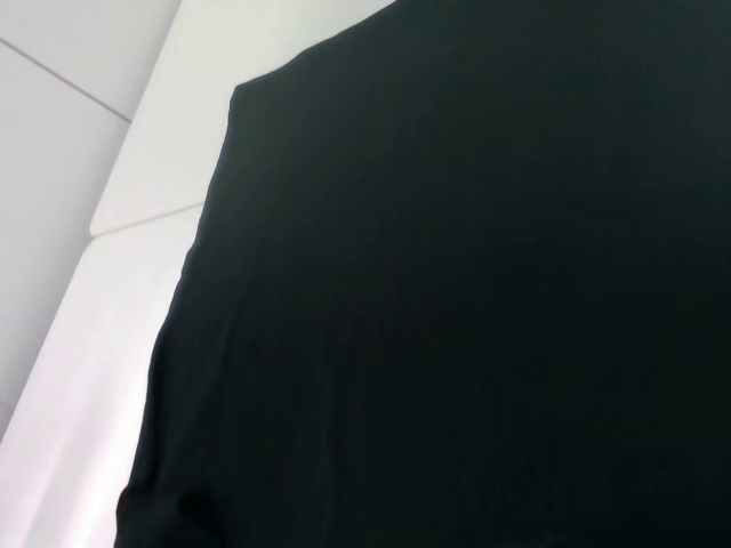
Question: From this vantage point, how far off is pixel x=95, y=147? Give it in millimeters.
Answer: 919 mm or so.

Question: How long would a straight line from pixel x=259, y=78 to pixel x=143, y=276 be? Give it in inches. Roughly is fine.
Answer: Around 9 in, point to point.

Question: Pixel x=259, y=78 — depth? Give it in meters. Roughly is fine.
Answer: It's roughly 0.68 m from the lens.

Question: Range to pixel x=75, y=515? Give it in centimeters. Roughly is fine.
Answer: Pixel x=75, y=515 sits about 58 cm away.

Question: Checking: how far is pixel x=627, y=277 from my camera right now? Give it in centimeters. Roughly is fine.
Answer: Somewhere near 32 cm.

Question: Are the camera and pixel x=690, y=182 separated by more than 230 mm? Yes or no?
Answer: Yes

